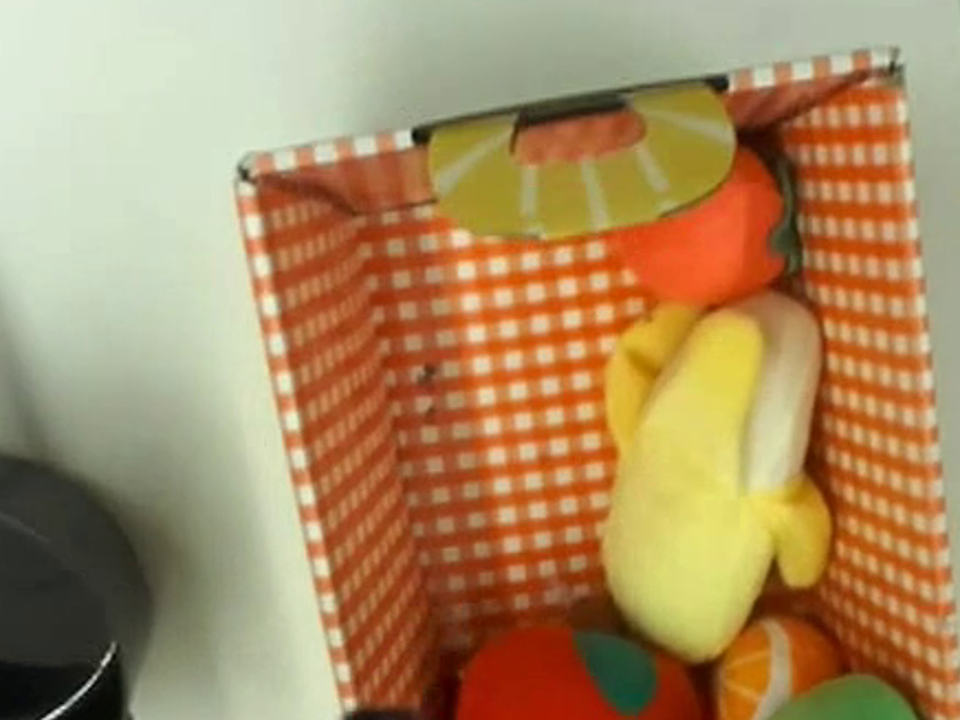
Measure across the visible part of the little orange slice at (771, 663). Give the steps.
Physical span ≈ 4.2 cm
Edge pixels: (713, 702), (822, 631)
Span in pixels = √((822 - 713)² + (702 - 631)²) = 130 px
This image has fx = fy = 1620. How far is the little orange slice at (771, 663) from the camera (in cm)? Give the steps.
Distance = focal length × physical span / span in pixels = 1620 × 4.2 / 130 = 52.3 cm
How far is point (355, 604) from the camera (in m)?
0.467
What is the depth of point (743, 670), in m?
0.524
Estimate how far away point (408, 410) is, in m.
0.531
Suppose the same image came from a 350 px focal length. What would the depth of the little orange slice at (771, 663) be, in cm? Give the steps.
Distance = focal length × physical span / span in pixels = 350 × 4.2 / 130 = 11.3 cm
